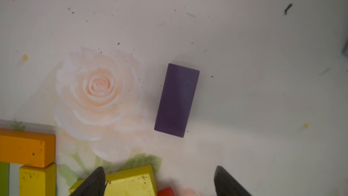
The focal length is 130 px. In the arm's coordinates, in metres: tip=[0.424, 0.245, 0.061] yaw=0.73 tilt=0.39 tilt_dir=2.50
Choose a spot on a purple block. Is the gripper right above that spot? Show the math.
Purple block: at (177, 100)
Where the gripper would land: (163, 140)
Gap right in the picture ≈ 0.013 m
Gap up in the picture ≈ 0.043 m
Picture right, in the arm's axes = (cos(yaw), sin(yaw)) = (cos(0.73), sin(0.73)) = (0.745, 0.667)
Picture up, in the arm's axes = (-sin(yaw), cos(yaw)) = (-0.667, 0.745)
Move = gap right * picture right + gap up * picture up = 0.013 * (0.745, 0.667) + 0.043 * (-0.667, 0.745) = (-0.019, 0.041) m
Target = tip + move = (0.424, 0.245) + (-0.019, 0.041) = (0.405, 0.286) m
Distance to move = sqrt((-0.019)^2 + 0.041^2) = 0.045 m
Lined up (within 0.02 m)? 0.045 >= 0.02, so no
